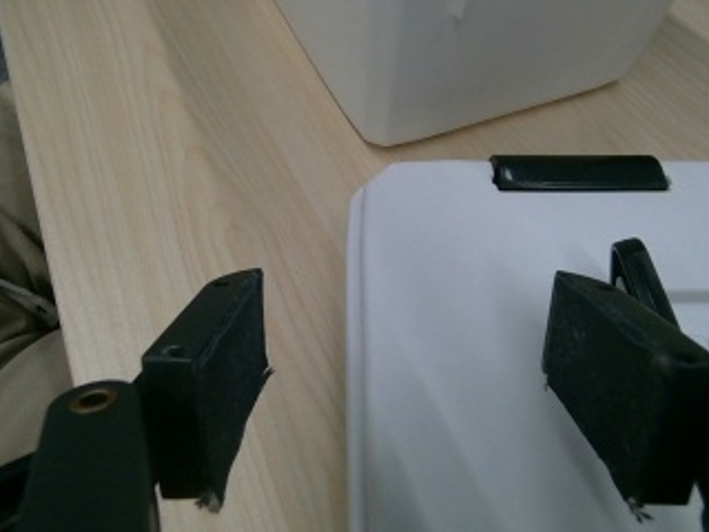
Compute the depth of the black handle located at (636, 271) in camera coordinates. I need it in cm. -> 11.0
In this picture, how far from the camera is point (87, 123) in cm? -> 22.7
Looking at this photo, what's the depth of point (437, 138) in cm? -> 23.1
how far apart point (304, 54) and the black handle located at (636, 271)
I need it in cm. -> 21.0
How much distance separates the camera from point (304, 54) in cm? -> 25.9
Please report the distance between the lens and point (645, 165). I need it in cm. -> 18.5
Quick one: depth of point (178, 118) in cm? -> 23.1
